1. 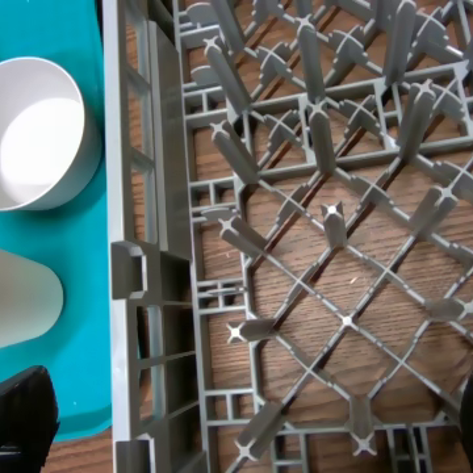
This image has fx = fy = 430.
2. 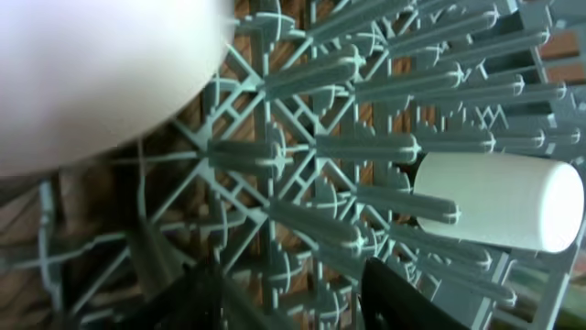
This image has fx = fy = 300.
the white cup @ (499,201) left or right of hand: Right.
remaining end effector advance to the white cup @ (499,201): 90mm.
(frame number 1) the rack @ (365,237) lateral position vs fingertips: 71mm right.
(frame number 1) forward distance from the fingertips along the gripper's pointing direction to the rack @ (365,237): 184mm.
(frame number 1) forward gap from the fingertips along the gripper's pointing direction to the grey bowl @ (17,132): 284mm.
